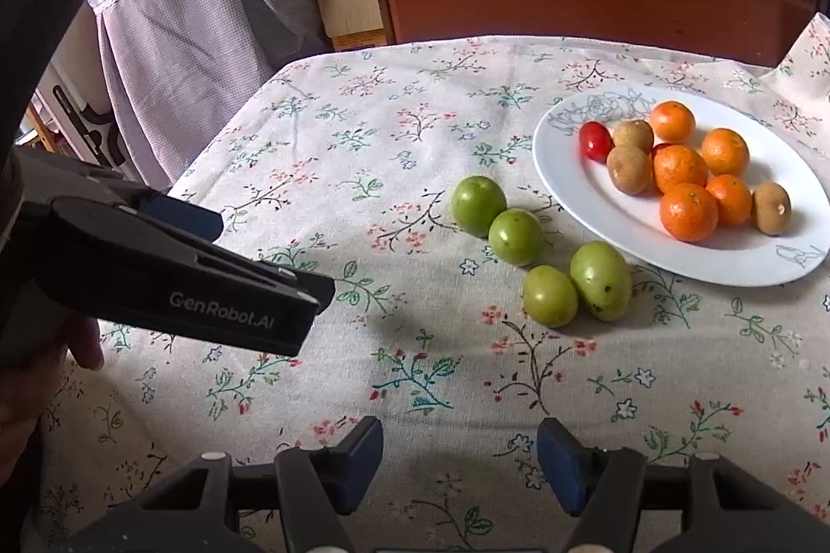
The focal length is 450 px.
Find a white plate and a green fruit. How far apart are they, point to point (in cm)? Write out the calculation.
White plate: at (736, 257), depth ≈ 20.1 cm
Green fruit: at (599, 271), depth ≈ 19.0 cm
Gap across the image ≈ 8.5 cm
Depth gap = 20.1 - 19.0 = 1.1 cm
Total distance = √(gap across the image² + depth gap²) = √(8.5² + 1.1²) = 8.6 cm
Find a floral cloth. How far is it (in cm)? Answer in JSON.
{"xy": [817, 379], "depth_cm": 16.4}
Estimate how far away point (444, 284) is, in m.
0.22
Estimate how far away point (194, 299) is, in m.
0.10
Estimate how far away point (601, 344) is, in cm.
19.3
